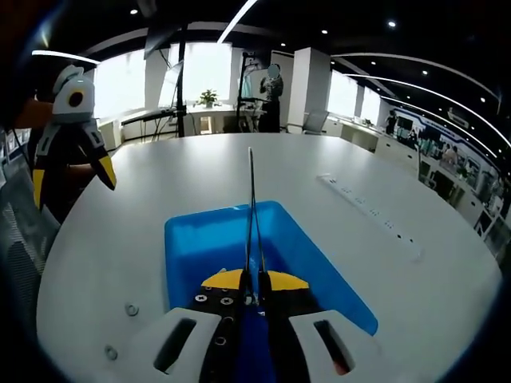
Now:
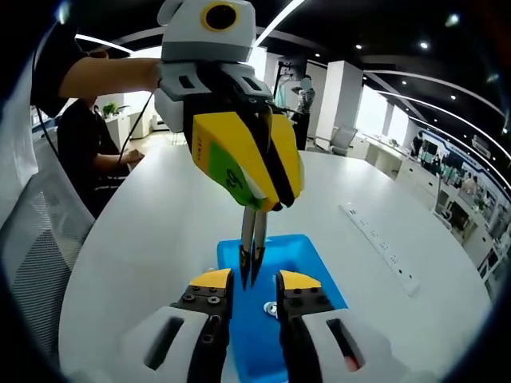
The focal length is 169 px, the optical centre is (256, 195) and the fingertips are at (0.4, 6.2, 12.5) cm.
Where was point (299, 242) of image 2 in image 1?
[270, 210]
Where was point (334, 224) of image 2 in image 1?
[313, 193]
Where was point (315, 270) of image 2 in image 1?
[295, 240]
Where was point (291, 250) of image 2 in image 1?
[263, 220]
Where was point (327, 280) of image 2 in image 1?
[311, 249]
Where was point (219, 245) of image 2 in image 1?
[170, 221]
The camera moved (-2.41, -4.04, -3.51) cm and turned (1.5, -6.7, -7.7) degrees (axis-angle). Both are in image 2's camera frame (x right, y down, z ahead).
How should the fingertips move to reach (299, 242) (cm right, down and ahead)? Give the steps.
In image 1: (270, 210)
Lens distortion: too large to triangulate
Estimated depth ~ 22.2 cm
Right of the camera ~ 5.9 cm
Down from the camera ~ 6.5 cm
Offset = (right, down, depth) - fingertips = (5.9, 6.5, 22.2) - (0.4, 6.2, 12.5) = (5.5, 0.3, 9.7) cm
Between the fingers? no
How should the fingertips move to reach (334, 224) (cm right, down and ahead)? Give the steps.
In image 1: (313, 193)
Lens distortion: too large to triangulate
Estimated depth ~ 33.4 cm
Right of the camera ~ 17.0 cm
Down from the camera ~ 6.3 cm
Offset = (right, down, depth) - fingertips = (17.0, 6.3, 33.4) - (0.4, 6.2, 12.5) = (16.6, 0.1, 20.9) cm
Between the fingers? no
